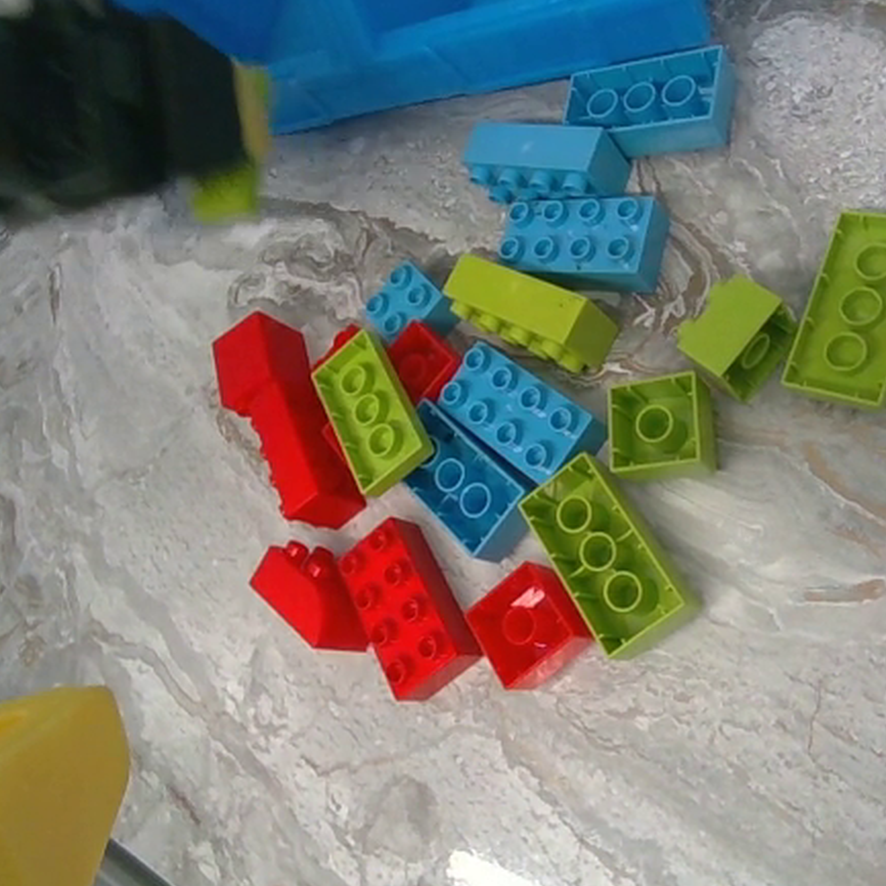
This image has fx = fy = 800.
Horizontally, is the red brick @ (x=533, y=627) to the left or right of the gripper in the frame?
[1] left
[2] right
=> [2]
From the camera's perspective, does the hand sit right or left of the long green brick @ (x=608, y=555)?
[1] left
[2] right
=> [1]
